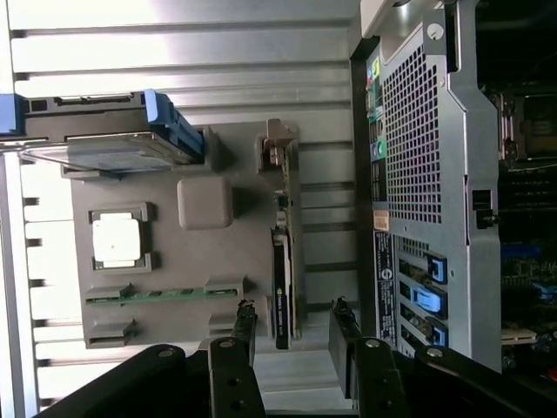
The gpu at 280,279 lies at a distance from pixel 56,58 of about 0.304 m.
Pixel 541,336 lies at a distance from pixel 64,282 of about 0.470 m.
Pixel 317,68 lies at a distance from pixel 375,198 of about 0.139 m.
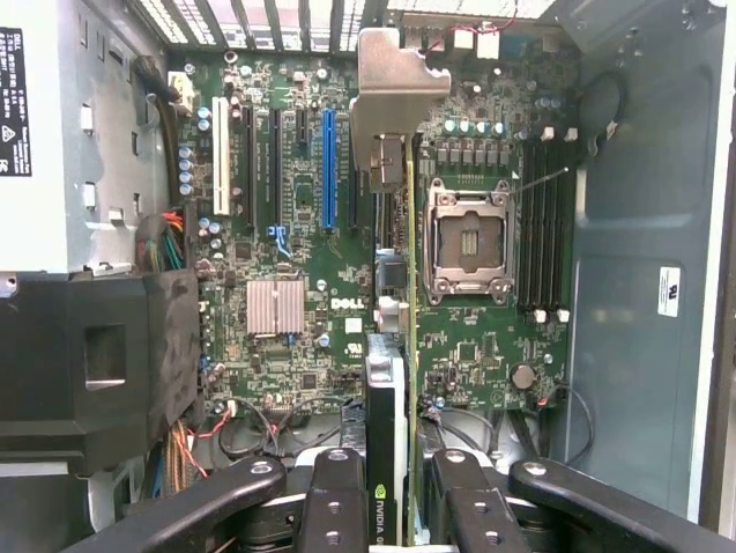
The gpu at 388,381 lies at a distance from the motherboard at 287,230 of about 0.255 m.
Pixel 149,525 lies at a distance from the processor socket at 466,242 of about 0.329 m.
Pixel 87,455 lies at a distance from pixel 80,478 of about 0.015 m.
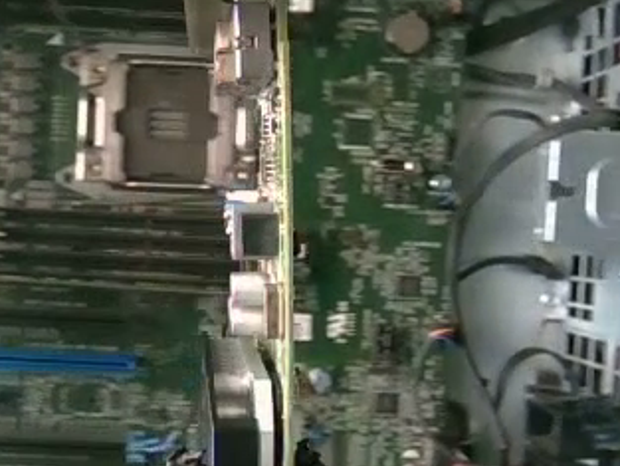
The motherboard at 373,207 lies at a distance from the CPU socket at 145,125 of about 0.118 m.
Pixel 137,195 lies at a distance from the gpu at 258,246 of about 0.230 m.
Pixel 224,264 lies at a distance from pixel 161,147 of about 0.064 m.
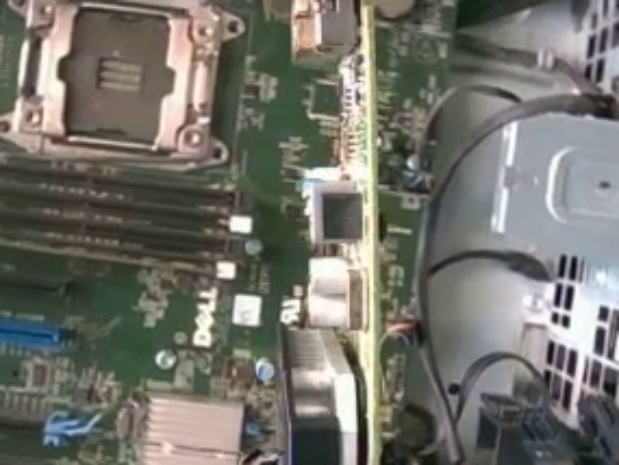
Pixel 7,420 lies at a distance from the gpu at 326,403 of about 0.277 m.
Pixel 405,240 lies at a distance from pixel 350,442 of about 0.256 m.
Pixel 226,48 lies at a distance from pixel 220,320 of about 0.120 m.
